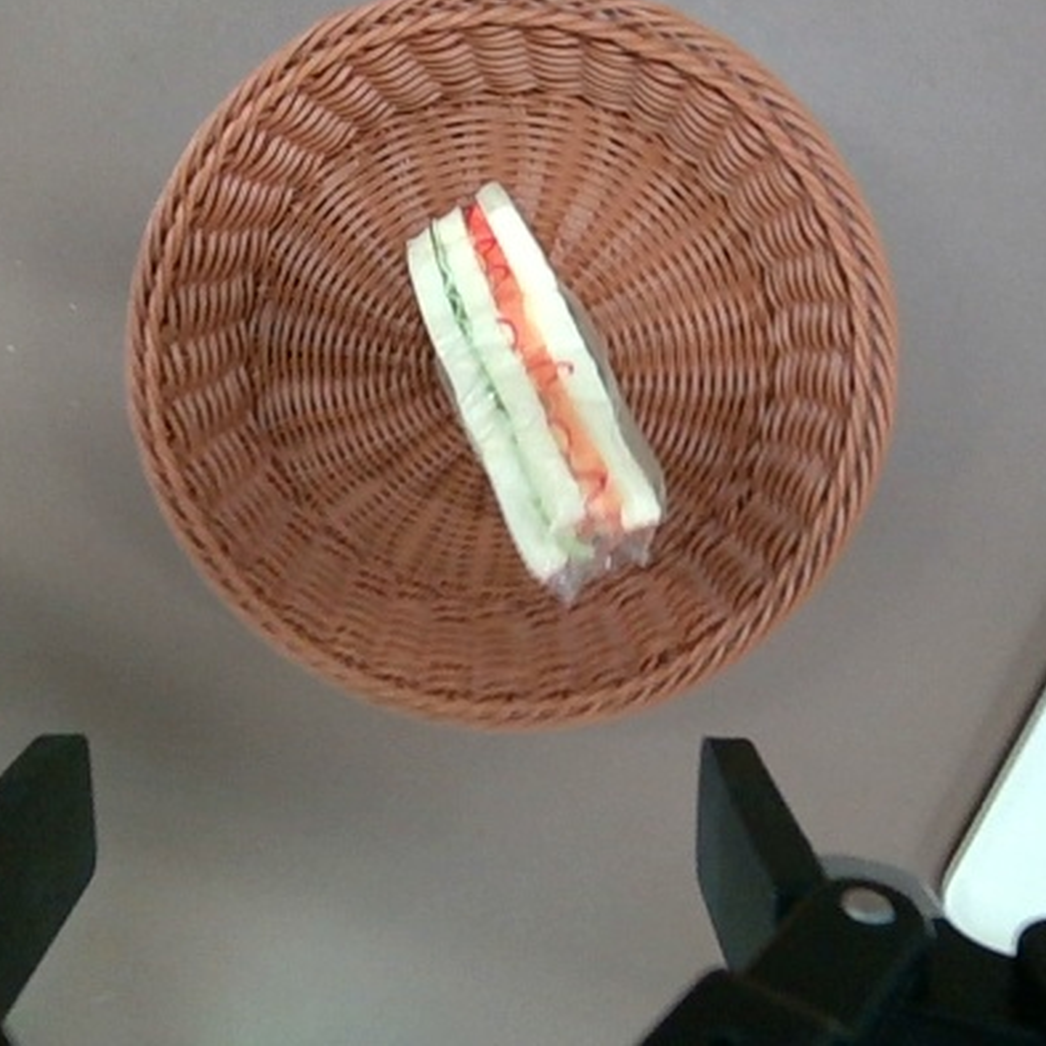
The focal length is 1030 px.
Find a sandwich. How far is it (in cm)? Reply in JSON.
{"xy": [534, 391], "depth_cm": 35.1}
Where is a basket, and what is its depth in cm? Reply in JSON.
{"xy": [298, 357], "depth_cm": 43.8}
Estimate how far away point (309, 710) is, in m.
0.50
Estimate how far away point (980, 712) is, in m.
0.47
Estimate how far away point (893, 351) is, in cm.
37.4
